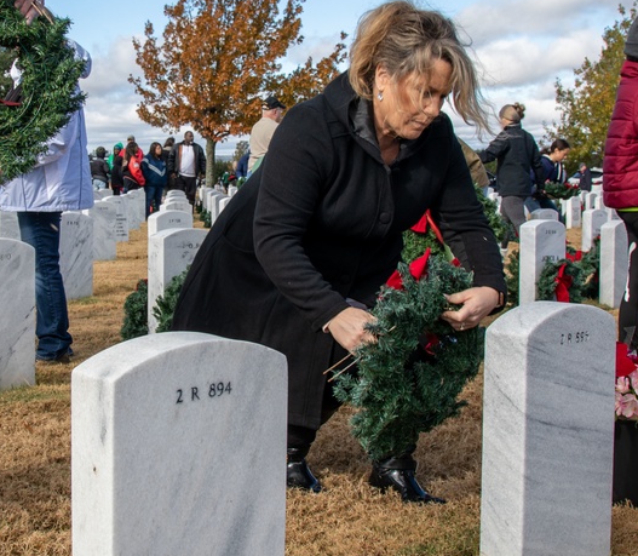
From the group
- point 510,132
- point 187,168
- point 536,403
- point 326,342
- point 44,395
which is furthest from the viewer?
point 187,168

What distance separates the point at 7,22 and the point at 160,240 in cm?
352

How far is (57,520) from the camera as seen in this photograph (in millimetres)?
3583

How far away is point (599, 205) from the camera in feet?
55.9

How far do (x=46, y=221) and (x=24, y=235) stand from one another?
0.24m

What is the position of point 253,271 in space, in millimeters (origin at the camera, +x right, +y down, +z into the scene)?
(-262, -27, 3820)

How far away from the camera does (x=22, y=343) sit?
5.83 metres

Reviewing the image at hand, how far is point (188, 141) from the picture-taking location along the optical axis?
2208cm

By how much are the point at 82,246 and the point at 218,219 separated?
648cm

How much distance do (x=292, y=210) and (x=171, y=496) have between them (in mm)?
1430

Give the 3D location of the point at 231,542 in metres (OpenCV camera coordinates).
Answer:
(-0.21, 0.63, 2.33)

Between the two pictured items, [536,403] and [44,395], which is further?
[44,395]

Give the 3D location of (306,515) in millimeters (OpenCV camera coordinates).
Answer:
(-47, 910, 3756)

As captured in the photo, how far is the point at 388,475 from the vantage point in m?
4.06

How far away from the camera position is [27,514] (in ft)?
11.8

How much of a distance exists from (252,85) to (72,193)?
22611 millimetres

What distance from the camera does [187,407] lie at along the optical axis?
2147mm

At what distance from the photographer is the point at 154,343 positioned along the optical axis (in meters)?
2.12

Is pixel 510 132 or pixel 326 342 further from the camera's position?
pixel 510 132

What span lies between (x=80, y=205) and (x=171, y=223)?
3212 millimetres

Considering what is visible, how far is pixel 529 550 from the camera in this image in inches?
121

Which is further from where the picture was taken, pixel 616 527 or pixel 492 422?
pixel 616 527

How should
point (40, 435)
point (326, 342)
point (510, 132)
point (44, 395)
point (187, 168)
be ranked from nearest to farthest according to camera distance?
point (326, 342)
point (40, 435)
point (44, 395)
point (510, 132)
point (187, 168)
